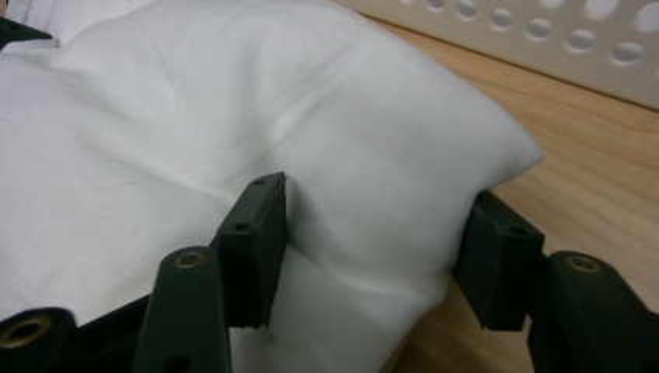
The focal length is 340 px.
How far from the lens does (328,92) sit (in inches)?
4.03

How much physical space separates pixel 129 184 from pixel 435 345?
0.388 ft

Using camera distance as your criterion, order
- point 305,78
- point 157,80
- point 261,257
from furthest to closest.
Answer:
point 157,80 > point 305,78 > point 261,257

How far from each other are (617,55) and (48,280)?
210 millimetres

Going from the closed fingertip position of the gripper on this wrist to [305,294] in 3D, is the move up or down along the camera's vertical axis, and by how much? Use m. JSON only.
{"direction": "down", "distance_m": 0.020}

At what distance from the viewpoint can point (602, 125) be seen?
0.13 m

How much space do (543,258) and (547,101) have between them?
0.10 metres

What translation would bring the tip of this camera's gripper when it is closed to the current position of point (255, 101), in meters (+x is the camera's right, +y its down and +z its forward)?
(-0.033, -0.037, 0.001)

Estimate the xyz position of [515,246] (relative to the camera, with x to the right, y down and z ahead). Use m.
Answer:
(0.038, 0.012, 0.068)

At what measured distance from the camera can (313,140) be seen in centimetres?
10.0

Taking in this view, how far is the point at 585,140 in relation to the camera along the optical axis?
131 mm

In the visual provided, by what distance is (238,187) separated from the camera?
0.11 metres

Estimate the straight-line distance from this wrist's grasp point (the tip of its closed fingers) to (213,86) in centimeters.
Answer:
6.7

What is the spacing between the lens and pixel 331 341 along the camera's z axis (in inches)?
3.32

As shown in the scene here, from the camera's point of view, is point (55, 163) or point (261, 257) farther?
point (55, 163)

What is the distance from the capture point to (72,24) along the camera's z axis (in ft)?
0.62

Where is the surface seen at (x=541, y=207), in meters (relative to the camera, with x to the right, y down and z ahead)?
(0.079, 0.007, 0.123)

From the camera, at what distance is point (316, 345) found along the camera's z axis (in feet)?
0.28

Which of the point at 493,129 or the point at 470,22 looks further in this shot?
the point at 470,22

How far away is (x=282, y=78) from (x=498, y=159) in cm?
7.0

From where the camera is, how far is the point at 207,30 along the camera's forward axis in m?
0.13

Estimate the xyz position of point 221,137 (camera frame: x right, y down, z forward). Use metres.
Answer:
(-0.037, -0.017, 0.117)

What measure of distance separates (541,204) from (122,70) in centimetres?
18.0

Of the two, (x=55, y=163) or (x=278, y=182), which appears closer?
(x=278, y=182)

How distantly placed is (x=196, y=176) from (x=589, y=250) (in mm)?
138

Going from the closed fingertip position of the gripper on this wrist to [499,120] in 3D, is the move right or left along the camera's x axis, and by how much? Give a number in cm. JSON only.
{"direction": "right", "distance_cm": 3.8}

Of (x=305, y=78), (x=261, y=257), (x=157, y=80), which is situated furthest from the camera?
(x=157, y=80)
